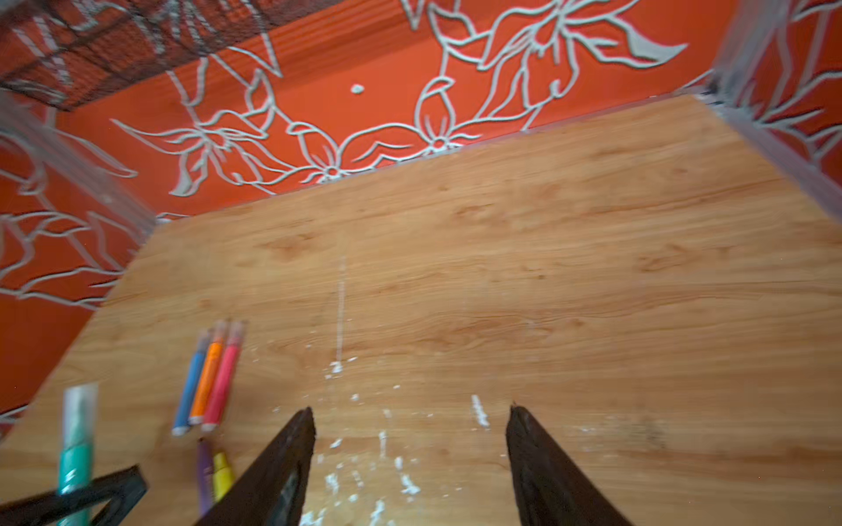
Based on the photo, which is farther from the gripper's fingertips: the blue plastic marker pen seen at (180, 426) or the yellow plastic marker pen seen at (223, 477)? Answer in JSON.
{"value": "blue plastic marker pen"}
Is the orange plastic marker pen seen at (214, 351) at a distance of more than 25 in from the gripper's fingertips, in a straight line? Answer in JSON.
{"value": false}
